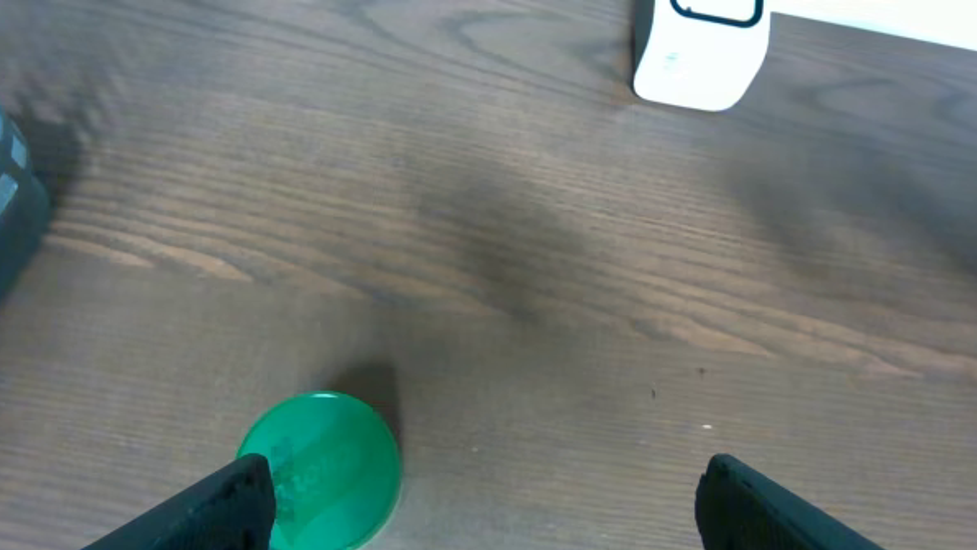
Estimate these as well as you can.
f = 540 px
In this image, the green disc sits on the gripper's left.
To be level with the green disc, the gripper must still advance 96 mm.
